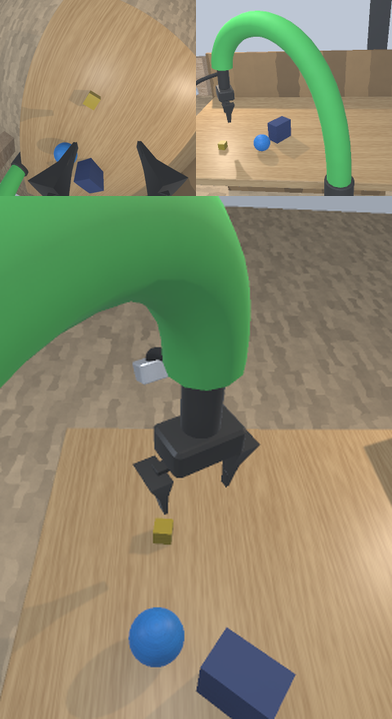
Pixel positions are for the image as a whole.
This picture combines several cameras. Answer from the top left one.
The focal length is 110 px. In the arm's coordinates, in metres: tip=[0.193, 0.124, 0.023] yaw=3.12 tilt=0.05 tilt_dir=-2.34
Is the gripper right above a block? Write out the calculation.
Block: at (89, 176)
Where the gripper would land: (105, 113)
Error right in the image ≈ -0.044 m
Error up in the image ≈ -0.143 m
Image right, in the arm's axes = (cos(yaw), sin(yaw)) = (cos(3.12), sin(3.12)) = (-1.000, 0.022)
Image up, in the arm's axes = (-sin(yaw), cos(yaw)) = (-0.022, -1.000)
Move = error right × image right + error up × image up = -0.044 × (-1.000, 0.022) + (-0.143) × (-0.022, -1.000) = (0.047, 0.142) m
New position = tip + move = (0.193, 0.124) + (0.047, 0.142) = (0.240, 0.266) m
Length of the move = √(0.047² + 0.142²) = 0.150 m
Lined up (within 0.02 m)? 0.150 ≥ 0.02, so no
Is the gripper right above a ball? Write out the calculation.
Ball: at (61, 151)
Where the gripper would land: (105, 113)
Error right in the image ≈ -0.103 m
Error up in the image ≈ -0.073 m
Image right, in the arm's axes = (cos(yaw), sin(yaw)) = (cos(3.12), sin(3.12)) = (-1.000, 0.022)
Image up, in the arm's axes = (-sin(yaw), cos(yaw)) = (-0.022, -1.000)
Move = error right × image right + error up × image up = -0.103 × (-1.000, 0.022) + (-0.073) × (-0.022, -1.000) = (0.105, 0.071) m
New position = tip + move = (0.193, 0.124) + (0.105, 0.071) = (0.298, 0.195) m
Length of the move = √(0.105² + 0.071²) = 0.127 m
Lined up (within 0.02 m)? 0.127 ≥ 0.02, so no
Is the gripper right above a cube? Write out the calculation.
Cube: at (92, 100)
Where the gripper would land: (105, 113)
Error right in the image ≈ -0.025 m
Error up in the image ≈ 0.038 m
Image right, in the arm's axes = (cos(yaw), sin(yaw)) = (cos(3.12), sin(3.12)) = (-1.000, 0.022)
Image up, in the arm's axes = (-sin(yaw), cos(yaw)) = (-0.022, -1.000)
Move = error right × image right + error up × image up = -0.025 × (-1.000, 0.022) + 0.038 × (-0.022, -1.000) = (0.024, -0.039) m
New position = tip + move = (0.193, 0.124) + (0.024, -0.039) = (0.217, 0.085) m
Length of the move = √(0.024² + (-0.039)²) = 0.046 m
Lined up (within 0.02 m)? 0.046 ≥ 0.02, so no
